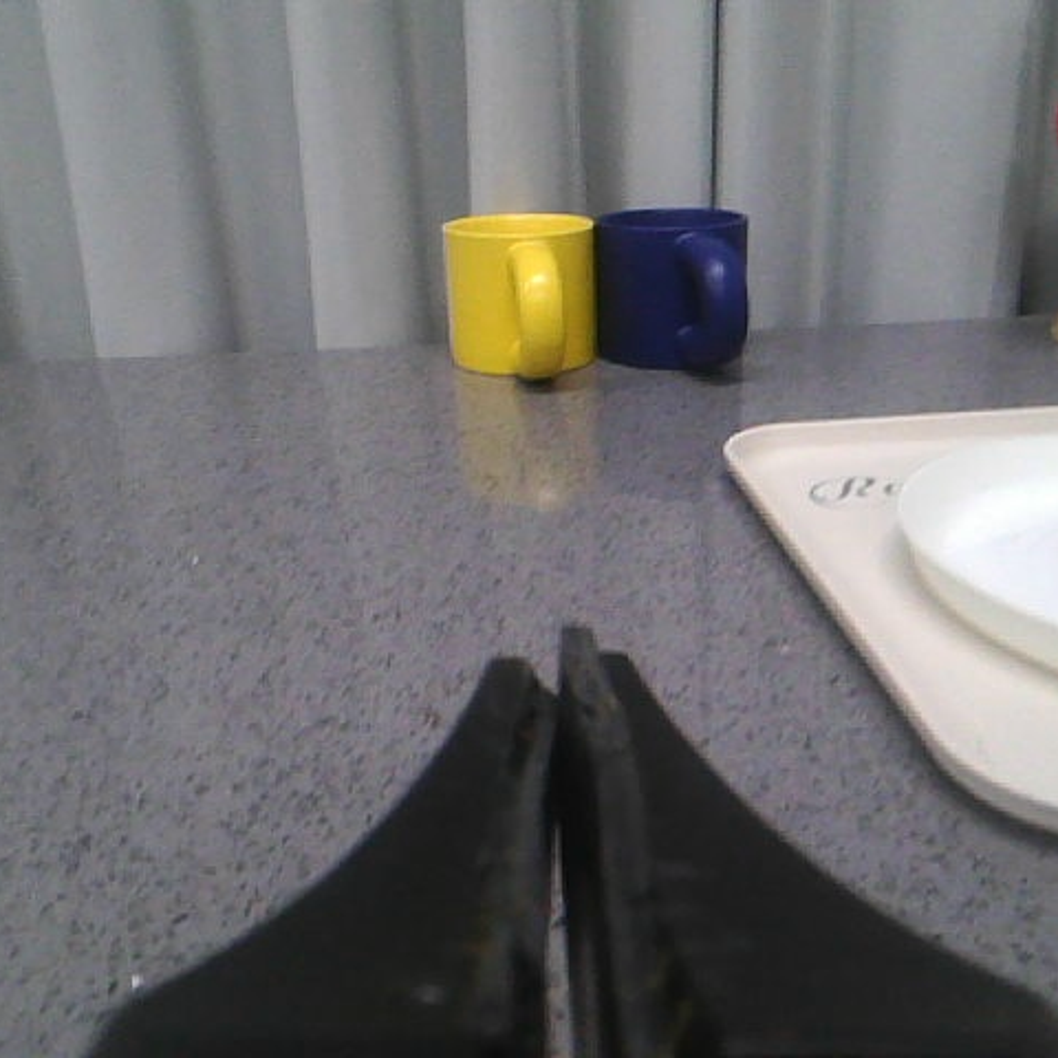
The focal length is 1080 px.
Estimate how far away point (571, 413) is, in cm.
54.4
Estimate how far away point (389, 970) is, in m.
0.06
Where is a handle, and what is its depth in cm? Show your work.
Pixel: (710, 342)
Edge pixels: (711, 236), (714, 364)
Apparent size = √((714 - 711)² + (364 - 236)²) = 128 px
Physical size ≈ 6.7 cm
Distance = focal length × physical size / apparent size = 1080 × 6.7 / 128 = 56.5 cm
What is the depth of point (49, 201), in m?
0.66
